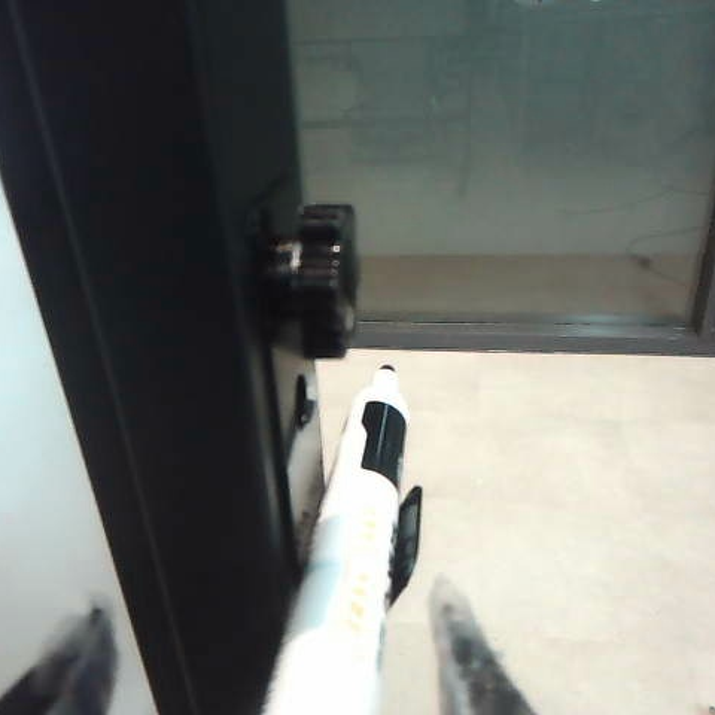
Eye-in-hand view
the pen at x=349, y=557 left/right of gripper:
Right
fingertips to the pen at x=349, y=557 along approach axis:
1.1 cm
